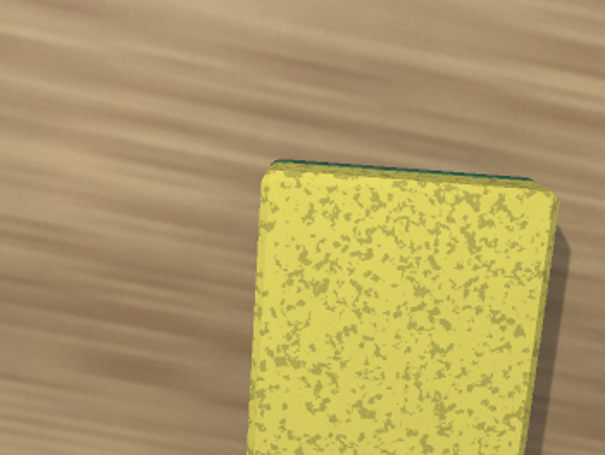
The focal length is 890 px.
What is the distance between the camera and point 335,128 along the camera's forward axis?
0.726 ft

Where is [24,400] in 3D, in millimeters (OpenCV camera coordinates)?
(-74, 46, 238)

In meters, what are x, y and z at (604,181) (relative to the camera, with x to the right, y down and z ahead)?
(0.076, -0.012, 0.221)

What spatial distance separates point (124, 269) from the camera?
9.06 inches

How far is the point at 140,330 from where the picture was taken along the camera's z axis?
0.765 feet

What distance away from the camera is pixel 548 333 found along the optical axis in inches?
9.03

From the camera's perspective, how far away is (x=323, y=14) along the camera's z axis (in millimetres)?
216

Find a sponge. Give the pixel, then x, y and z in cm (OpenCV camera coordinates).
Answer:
(392, 373), at (2.1, 3.4, 20.7)

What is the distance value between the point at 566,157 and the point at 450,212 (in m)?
0.041

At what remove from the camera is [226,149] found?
223 mm

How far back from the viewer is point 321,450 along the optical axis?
21.1 centimetres

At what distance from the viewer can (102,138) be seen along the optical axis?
0.224 meters
